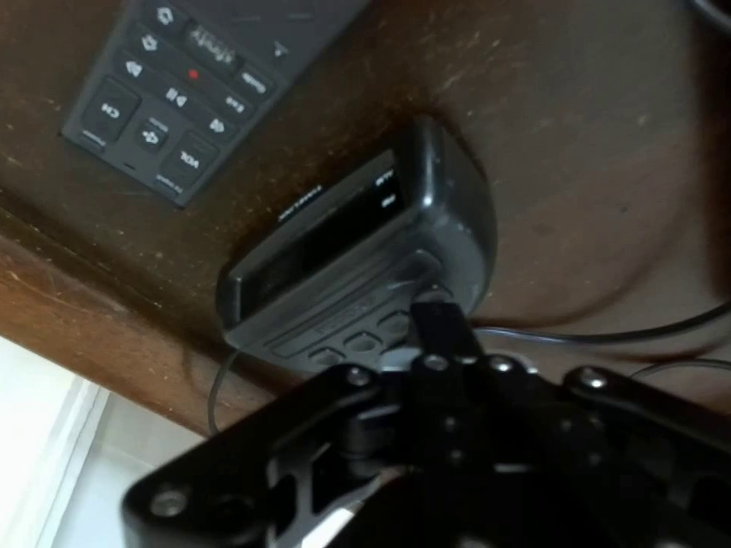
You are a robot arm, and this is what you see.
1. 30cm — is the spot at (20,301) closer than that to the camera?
Yep.
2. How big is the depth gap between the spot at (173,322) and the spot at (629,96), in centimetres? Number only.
7.3
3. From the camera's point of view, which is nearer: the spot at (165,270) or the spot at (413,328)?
spot at (413,328)
